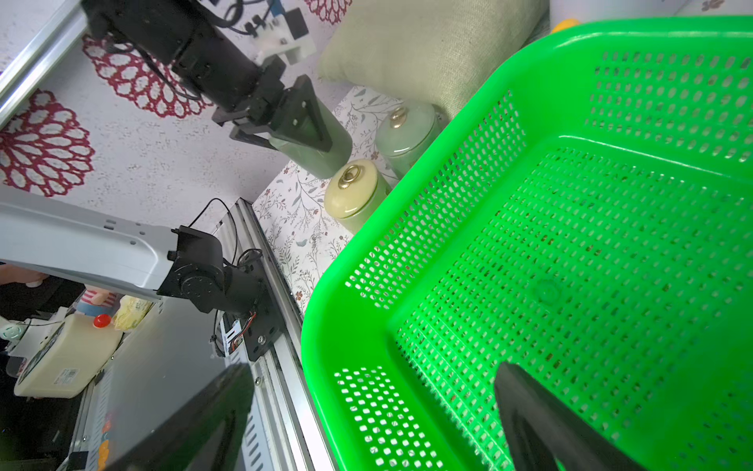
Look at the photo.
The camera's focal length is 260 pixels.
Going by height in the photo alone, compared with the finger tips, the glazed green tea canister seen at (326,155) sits higher.
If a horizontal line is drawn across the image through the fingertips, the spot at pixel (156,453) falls below it.
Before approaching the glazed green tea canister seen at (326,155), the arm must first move 6.0 cm to the left and 2.1 cm up.
